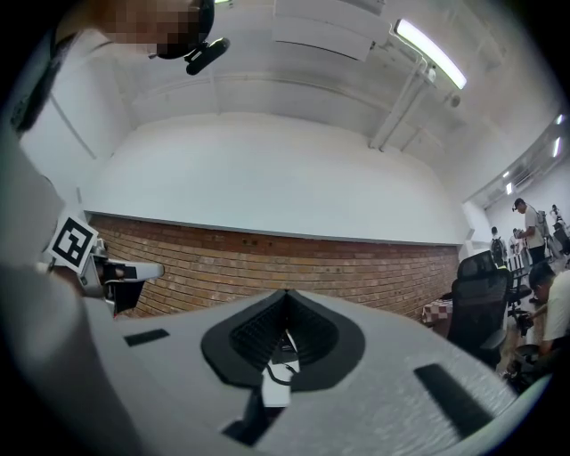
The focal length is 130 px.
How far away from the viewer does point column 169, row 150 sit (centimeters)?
109.3cm
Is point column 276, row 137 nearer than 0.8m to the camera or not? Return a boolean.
False
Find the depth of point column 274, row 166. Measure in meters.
1.127m
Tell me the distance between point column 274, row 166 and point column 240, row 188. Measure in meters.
0.375m
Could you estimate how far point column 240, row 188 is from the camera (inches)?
39.0in
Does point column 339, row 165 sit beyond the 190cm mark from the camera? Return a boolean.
False
